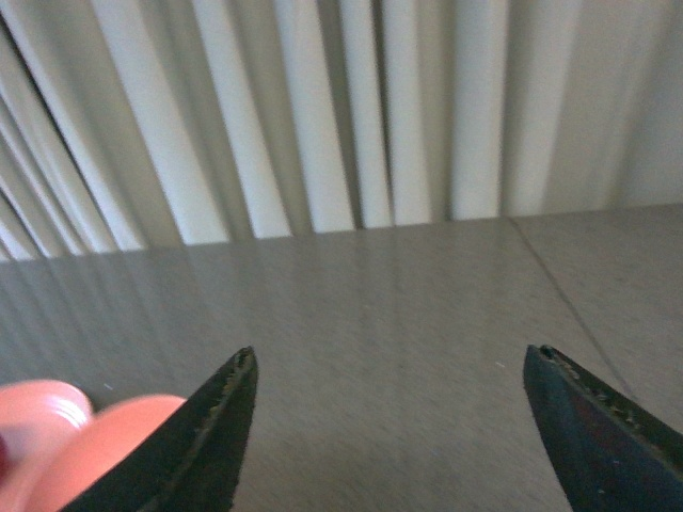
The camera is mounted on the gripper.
Comparing how far point (542, 342) and point (463, 92) are from the camera, the farther is point (463, 92).
The range from the camera to point (63, 169) is 656 millimeters.
Point (291, 262) lies at roughly 631 millimeters from the camera.
Seen from the camera, point (21, 177) lies at a depth of 676 millimeters.
From the lens, point (430, 243) is about 635 millimeters away.
The vector from point (52, 187) to point (21, 177) has a length of 49 millimeters.
